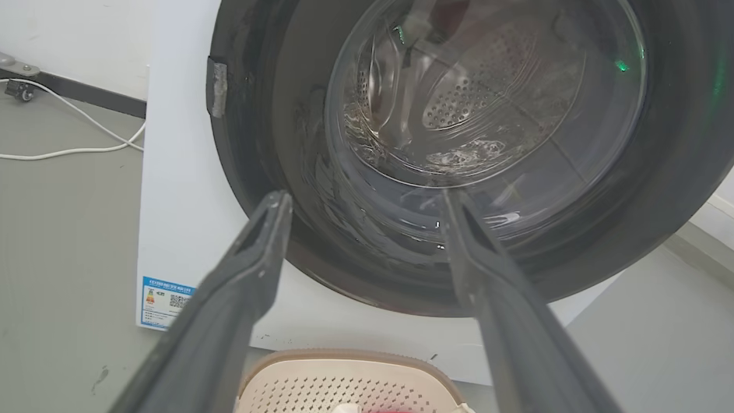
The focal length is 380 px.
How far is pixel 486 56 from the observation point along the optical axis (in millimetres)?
376

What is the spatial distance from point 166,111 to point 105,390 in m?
0.412

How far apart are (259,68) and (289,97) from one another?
3.6 centimetres

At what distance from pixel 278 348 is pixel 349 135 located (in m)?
0.385

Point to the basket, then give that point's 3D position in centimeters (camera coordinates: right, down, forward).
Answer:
(314, 400), at (-7.5, 27.5, 55.7)

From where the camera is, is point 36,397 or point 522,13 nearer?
point 522,13

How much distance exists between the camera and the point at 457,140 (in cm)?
44.1

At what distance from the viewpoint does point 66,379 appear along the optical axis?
0.517 m

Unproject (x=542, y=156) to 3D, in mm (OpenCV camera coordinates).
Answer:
(206, -59, 439)

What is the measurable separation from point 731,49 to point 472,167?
10.22 inches

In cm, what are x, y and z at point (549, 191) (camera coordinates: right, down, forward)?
(21.1, -1.8, 43.6)

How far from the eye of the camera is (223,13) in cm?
28.1

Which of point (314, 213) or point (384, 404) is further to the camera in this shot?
point (384, 404)

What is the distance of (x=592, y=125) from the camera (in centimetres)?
39.0

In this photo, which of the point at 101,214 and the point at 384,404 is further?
the point at 101,214

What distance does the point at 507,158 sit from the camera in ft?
1.494

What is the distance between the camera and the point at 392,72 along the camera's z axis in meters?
0.376

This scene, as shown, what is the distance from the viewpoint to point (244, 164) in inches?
14.15
